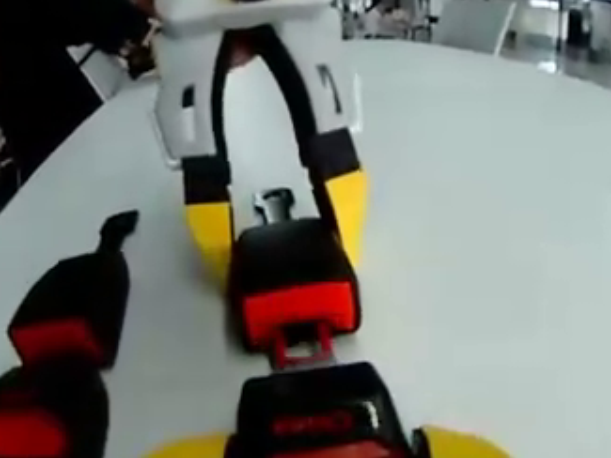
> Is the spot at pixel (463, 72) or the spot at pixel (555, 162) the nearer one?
The spot at pixel (555, 162).
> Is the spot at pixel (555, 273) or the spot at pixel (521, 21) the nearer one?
The spot at pixel (555, 273).
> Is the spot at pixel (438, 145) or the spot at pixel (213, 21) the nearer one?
The spot at pixel (213, 21).
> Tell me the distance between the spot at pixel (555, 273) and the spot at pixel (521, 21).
626.0 centimetres.
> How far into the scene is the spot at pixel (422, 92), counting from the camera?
57.3 centimetres.
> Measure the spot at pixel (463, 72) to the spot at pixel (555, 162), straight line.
52.9 centimetres.
